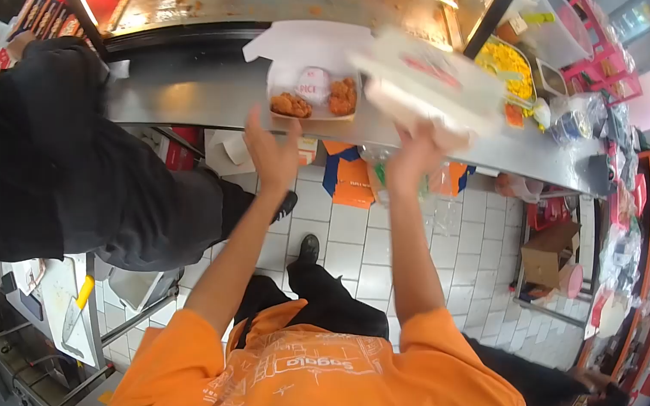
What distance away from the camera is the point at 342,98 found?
49.4 centimetres

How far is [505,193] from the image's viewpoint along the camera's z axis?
4.344ft

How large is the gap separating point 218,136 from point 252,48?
578 millimetres

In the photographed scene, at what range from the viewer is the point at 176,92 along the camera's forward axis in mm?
573

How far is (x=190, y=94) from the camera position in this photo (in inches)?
23.06

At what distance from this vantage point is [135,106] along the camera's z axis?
0.569 metres

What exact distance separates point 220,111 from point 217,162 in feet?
1.387

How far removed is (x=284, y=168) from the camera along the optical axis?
0.397 m

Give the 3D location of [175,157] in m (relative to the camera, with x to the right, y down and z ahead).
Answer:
(-0.580, -0.177, 0.901)

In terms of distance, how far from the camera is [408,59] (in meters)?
0.484

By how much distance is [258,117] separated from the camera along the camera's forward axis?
16.67 inches

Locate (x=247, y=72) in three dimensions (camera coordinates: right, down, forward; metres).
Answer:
(-0.185, -0.318, 0.569)

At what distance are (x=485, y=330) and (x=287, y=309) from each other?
1.599 m

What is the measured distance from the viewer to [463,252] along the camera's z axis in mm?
1421

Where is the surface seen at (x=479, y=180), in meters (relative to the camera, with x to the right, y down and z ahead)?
(0.930, -0.124, 1.377)
